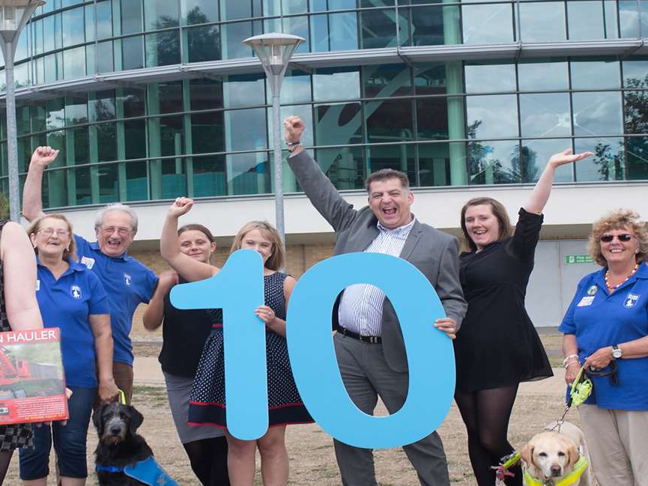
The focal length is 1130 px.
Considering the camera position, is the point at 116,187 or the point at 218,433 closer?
the point at 218,433

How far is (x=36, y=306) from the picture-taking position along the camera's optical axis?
13.7 feet

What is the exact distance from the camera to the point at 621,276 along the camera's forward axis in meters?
6.32

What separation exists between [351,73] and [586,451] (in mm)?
25253

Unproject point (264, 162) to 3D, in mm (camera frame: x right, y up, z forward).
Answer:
(-1656, 2198, 31164)

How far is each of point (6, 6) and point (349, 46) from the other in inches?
574

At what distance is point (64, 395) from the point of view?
4.13 metres

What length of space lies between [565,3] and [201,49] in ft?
32.2

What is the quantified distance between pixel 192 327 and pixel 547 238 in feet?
87.9

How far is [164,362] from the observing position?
6.99m

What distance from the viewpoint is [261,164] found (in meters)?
31.2

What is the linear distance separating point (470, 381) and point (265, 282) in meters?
1.31

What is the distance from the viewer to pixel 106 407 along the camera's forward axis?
628 cm

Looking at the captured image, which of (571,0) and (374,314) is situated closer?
(374,314)

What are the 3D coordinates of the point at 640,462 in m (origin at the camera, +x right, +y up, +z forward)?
(1.67, -1.16, 6.11)

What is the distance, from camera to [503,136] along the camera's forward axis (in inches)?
1219

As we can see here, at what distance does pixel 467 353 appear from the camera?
654 centimetres

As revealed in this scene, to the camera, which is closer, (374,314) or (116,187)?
(374,314)

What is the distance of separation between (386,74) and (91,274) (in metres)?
25.1

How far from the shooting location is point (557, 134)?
30.9 meters

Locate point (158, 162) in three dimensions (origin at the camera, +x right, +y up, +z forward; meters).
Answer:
(-4.68, 2.27, 31.87)
